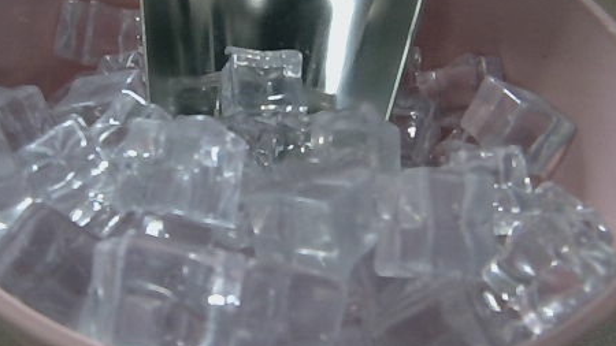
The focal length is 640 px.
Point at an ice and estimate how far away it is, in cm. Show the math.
Pixel: (505, 112)
Edges: (474, 99), (562, 150)
Size in pixels = √((562 - 474)² + (150 - 99)²) = 102 px
Real size ≈ 3.2 cm
Distance = focal length · real size / size in pixels = 640 · 3.2 / 102 = 20.1 cm
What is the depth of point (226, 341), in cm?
12.9
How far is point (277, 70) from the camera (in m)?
0.219
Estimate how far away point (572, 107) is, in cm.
20.2
